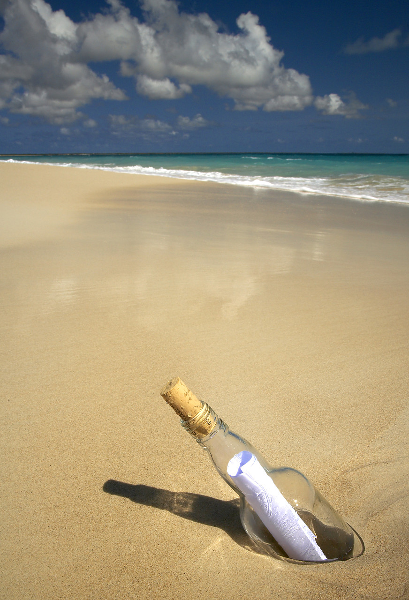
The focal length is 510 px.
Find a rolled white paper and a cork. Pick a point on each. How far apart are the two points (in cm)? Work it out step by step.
Rolled white paper: pixel (274, 508), depth ≈ 42.2 cm
Cork: pixel (181, 399), depth ≈ 39.6 cm
Gap in the image plane ≈ 12.3 cm
Depth gap = 42.2 - 39.6 = 2.6 cm
Straight-line distance = √(gap in the image plane² + depth gap²) = √(12.3² + 2.6²) = 12.6 cm
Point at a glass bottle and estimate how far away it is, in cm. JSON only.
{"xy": [282, 478], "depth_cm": 45.2}
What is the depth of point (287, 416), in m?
0.67
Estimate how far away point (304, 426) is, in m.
0.65
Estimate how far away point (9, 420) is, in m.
0.65
